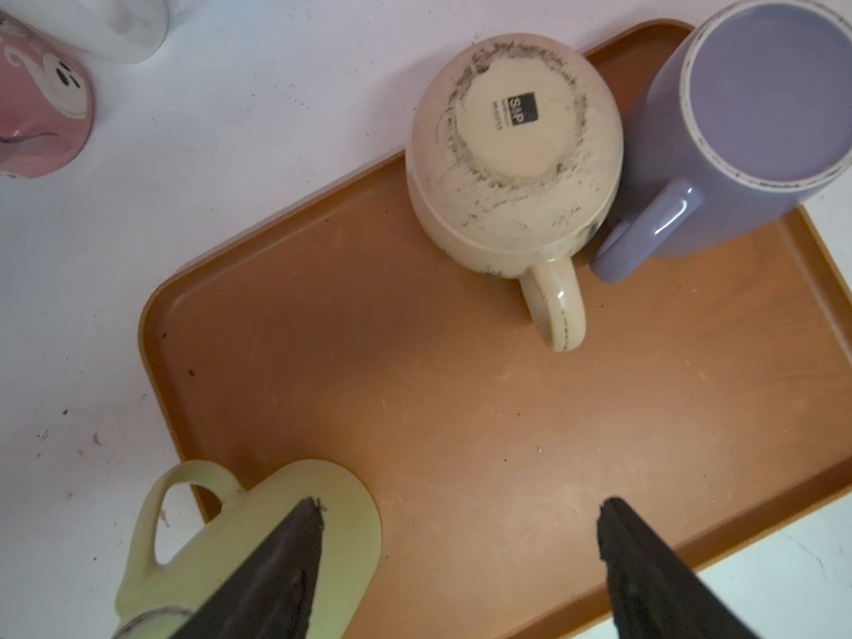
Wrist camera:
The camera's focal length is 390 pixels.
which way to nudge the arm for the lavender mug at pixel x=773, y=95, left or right For the lavender mug at pixel x=773, y=95, it's right.
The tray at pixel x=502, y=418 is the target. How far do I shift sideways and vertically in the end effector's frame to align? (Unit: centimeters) Aligning the claw with the tray at pixel x=502, y=418 in the end effector's frame takes 2.6 centimeters right and 7.1 centimeters down.
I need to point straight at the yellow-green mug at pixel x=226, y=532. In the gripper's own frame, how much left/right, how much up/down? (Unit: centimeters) Move the gripper 9.7 centimeters left and 6.6 centimeters down.
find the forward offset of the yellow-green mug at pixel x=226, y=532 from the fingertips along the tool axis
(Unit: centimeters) 4.2 centimeters forward.
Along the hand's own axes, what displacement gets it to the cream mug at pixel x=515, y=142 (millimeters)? The TCP reaches the cream mug at pixel x=515, y=142 after a tool-frame translation of 22 millimeters right, 72 millimeters up and 97 millimeters forward.
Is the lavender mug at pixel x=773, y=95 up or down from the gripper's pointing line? In the tool frame, the vertical direction toward the lavender mug at pixel x=773, y=95 is up.
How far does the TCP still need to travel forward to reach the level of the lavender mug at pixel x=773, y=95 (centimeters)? Roughly 10.4 centimeters ahead of the tips.
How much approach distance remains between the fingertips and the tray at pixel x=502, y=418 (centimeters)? 11.2 centimeters along the approach axis.
